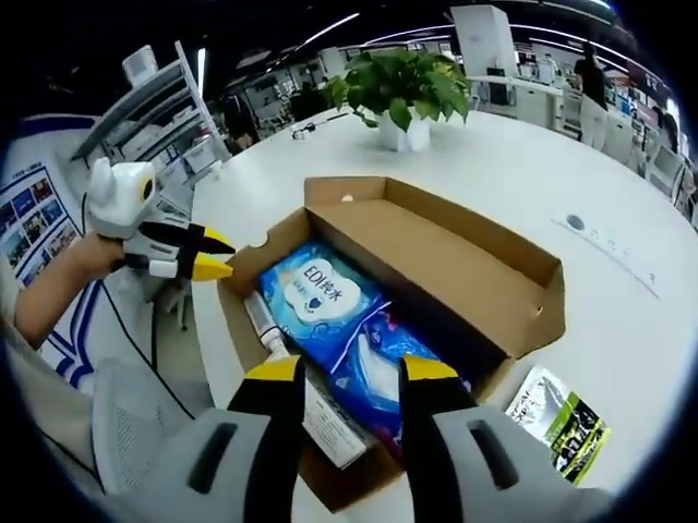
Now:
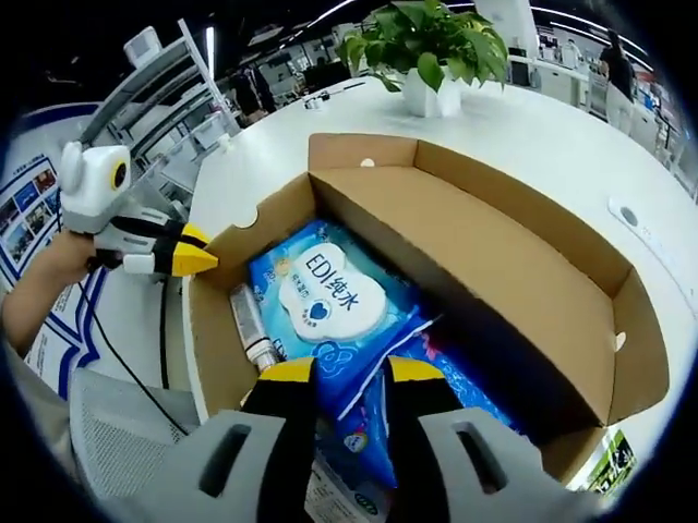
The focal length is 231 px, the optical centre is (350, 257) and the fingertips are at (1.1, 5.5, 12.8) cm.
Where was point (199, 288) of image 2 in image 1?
[219, 291]
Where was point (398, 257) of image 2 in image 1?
[370, 267]
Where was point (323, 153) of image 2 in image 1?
[315, 192]
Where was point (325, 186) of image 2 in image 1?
[318, 218]
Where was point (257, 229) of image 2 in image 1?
[267, 248]
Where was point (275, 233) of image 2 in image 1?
[280, 252]
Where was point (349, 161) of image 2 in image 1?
[334, 198]
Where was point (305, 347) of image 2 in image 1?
[305, 328]
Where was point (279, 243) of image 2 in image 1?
[282, 260]
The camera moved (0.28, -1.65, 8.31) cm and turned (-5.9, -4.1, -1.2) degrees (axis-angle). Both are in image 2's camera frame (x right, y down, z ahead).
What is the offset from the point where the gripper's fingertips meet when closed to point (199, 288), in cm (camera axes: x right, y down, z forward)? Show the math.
Same point in image 1: (219, 291)
Lens distortion: too large to triangulate
Depth ~ 17.9 cm
Right of the camera ~ -14.0 cm
Down from the camera ~ 2.8 cm
From the fingertips = (right, down, depth) - fingertips = (-14.0, 2.8, 17.9) - (1.1, 5.5, 12.8) = (-15.1, -2.7, 5.1) cm
Would closing now pinch that exact spot? no
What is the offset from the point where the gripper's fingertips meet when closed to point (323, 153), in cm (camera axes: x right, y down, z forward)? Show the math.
Same point in image 1: (315, 192)
Lens distortion: too large to triangulate
Depth ~ 21.4 cm
Right of the camera ~ -2.7 cm
Down from the camera ~ -10.6 cm
From the fingertips = (right, down, depth) - fingertips = (-2.7, -10.6, 21.4) - (1.1, 5.5, 12.8) = (-3.8, -16.1, 8.6) cm
Would closing now pinch that exact spot? no
